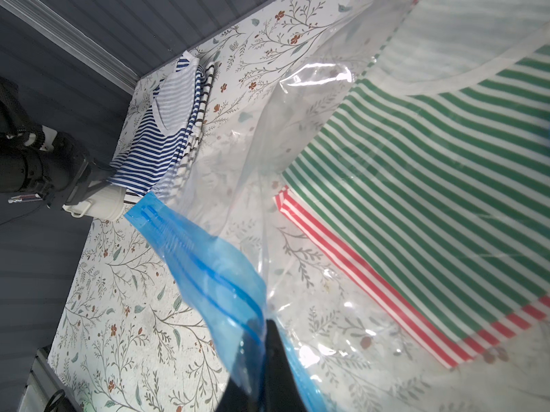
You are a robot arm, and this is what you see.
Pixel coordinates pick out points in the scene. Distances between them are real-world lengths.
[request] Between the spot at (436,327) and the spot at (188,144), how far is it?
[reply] 16.0 inches
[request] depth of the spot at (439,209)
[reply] 7.0 inches
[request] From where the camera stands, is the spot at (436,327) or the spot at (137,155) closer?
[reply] the spot at (436,327)
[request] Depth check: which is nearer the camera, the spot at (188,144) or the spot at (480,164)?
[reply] the spot at (480,164)
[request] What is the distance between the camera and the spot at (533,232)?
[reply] 5.9 inches
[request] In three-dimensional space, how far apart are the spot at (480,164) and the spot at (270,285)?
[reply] 8.3 inches
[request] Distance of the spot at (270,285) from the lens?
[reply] 10.5 inches
